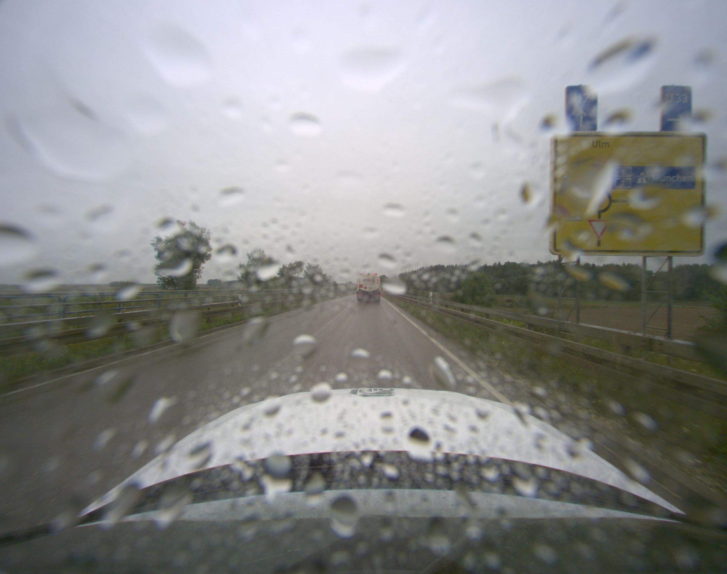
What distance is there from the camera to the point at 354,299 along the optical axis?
27459mm

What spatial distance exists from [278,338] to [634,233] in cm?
883

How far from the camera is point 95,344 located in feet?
21.4

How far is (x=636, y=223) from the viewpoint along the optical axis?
532cm

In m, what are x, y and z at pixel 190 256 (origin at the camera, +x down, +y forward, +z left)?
(-1.99, 19.03, 12.44)

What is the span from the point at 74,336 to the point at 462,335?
9306 millimetres

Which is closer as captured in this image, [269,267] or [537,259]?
[537,259]

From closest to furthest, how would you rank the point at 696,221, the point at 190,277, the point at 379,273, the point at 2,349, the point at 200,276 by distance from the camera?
the point at 2,349, the point at 696,221, the point at 190,277, the point at 200,276, the point at 379,273

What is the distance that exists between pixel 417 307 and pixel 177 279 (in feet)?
53.2

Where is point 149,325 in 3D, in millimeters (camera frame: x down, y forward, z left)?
(1161, 7999, 6457)

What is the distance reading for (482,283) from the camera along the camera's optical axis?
71.7 feet

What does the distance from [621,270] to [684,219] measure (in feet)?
4.52

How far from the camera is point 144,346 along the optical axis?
7.04 m

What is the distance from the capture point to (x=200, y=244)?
19.6m

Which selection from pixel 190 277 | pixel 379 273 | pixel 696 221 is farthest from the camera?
pixel 379 273

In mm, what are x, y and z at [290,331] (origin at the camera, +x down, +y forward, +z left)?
(1586, 9494, 2740)

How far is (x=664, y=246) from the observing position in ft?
17.5

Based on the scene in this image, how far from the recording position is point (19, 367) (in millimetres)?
4746

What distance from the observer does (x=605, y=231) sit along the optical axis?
5343mm

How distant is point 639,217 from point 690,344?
3.72 metres

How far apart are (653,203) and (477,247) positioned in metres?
3.32

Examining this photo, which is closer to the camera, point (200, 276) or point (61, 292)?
point (61, 292)
